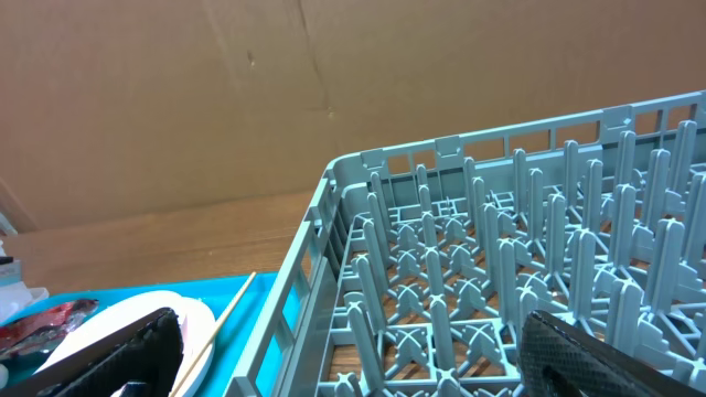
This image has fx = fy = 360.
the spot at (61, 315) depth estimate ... 16 inches
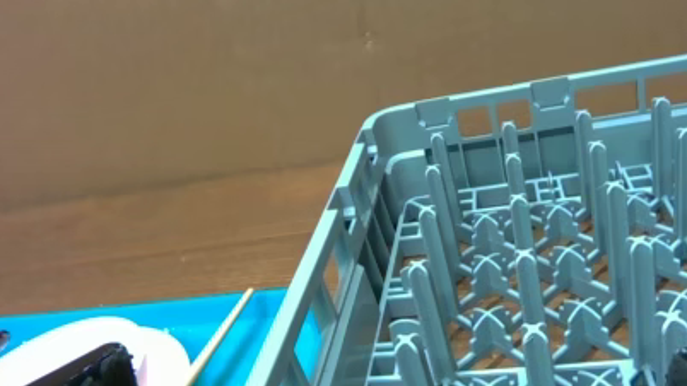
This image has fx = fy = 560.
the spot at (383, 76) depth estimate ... 23 inches
